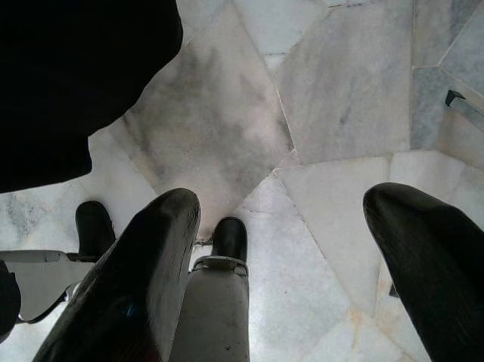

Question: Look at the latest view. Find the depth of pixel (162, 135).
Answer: 61.9 centimetres

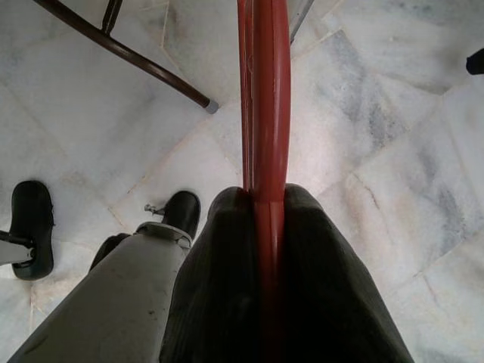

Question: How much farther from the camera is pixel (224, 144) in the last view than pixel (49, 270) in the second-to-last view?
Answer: 23.3 centimetres

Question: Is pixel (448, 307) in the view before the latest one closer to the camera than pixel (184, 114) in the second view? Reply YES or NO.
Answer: YES

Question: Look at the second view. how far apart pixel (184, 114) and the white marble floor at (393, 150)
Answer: 45.0 centimetres

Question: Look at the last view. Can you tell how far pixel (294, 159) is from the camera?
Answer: 63.7 centimetres

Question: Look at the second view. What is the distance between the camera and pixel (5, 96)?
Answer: 58.6 centimetres

